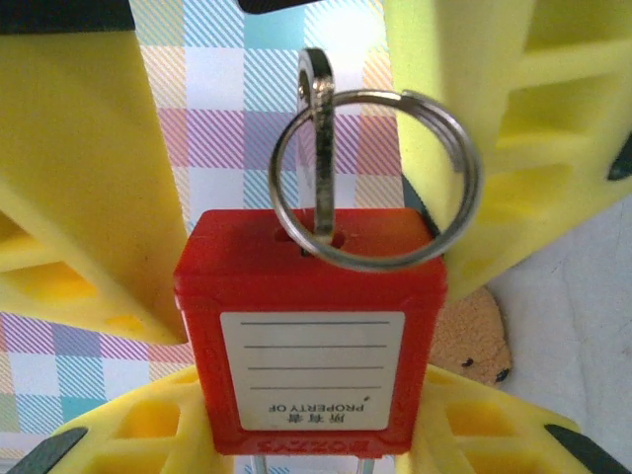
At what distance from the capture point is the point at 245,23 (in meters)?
0.559

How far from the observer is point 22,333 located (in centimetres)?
69.4

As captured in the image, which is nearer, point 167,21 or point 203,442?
point 203,442

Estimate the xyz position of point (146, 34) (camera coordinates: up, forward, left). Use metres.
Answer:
(0.303, 0.570, 0.243)

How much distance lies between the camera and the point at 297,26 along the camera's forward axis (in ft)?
1.822

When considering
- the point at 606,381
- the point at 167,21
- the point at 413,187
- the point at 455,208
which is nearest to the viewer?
the point at 455,208

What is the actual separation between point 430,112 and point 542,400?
39.8cm

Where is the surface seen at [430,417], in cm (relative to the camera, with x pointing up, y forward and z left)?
(-3.1, 6.7, -2.1)

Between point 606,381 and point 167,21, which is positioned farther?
point 167,21

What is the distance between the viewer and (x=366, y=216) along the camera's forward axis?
64 millimetres

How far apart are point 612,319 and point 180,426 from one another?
1.045 feet

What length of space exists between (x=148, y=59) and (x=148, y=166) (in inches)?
23.94

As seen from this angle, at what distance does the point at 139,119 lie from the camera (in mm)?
70

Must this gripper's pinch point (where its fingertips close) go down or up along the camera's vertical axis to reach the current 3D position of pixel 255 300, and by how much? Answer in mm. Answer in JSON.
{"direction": "up", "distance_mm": 27}

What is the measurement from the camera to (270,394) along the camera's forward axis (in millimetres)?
64

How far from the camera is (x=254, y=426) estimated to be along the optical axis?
69mm

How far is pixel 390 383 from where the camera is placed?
0.063 meters

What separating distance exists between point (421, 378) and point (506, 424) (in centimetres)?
1.8

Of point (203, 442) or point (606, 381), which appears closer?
point (203, 442)

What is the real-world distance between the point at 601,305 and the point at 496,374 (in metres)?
0.152

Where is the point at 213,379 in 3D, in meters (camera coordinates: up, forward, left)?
(-0.023, 0.063, 0.016)

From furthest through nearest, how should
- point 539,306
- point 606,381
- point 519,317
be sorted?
point 519,317 > point 539,306 > point 606,381

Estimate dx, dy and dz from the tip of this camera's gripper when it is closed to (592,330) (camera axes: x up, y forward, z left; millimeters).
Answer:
(-35, 200, -215)

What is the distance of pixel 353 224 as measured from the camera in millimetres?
62

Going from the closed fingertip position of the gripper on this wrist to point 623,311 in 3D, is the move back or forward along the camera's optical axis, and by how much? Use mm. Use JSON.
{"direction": "forward", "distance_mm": 172}

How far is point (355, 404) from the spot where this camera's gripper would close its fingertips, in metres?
0.029

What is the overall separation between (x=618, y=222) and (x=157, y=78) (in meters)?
0.596
